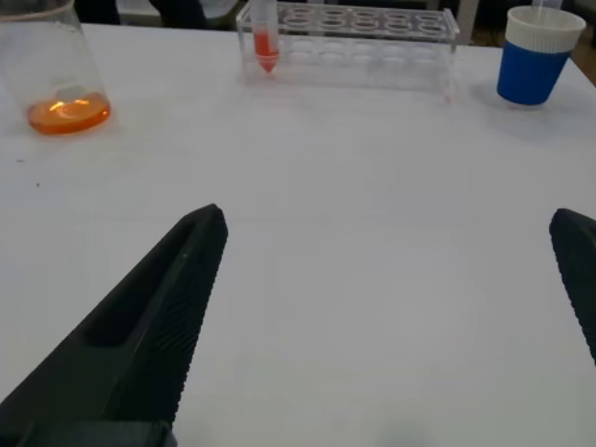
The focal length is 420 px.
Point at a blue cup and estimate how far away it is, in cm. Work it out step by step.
Position in the image: (544, 30)
Endpoints: (503, 51), (567, 60)
Size in the image = sqrt((567 - 503)**2 + (60 - 51)**2) = 65 px
Real size ~ 6.5 cm
Distance from the camera = focal length * real size / size in the image = 420 * 6.5 / 65 = 42.0 cm
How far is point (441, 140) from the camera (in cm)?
42.9
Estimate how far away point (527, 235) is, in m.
0.333
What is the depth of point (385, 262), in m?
0.306
